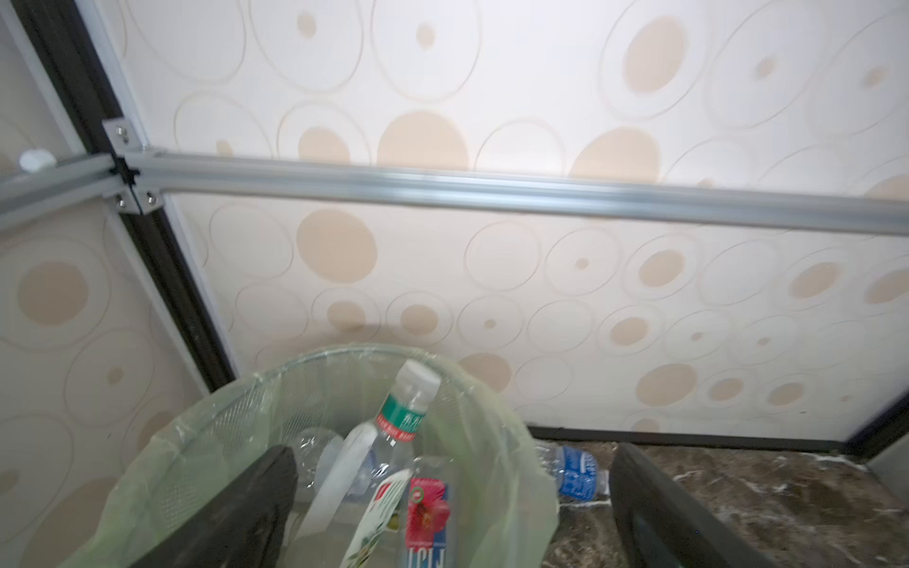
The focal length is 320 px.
> Along the direction of approach, how far does the bin located at (x=497, y=442) lie ahead of the tips, in m? Leave out the unit.
0.112
> what's the side-to-side gap from the fingers to the bin located at (x=497, y=442)
Use m. Leave out the unit. Count left as positive.
-0.039
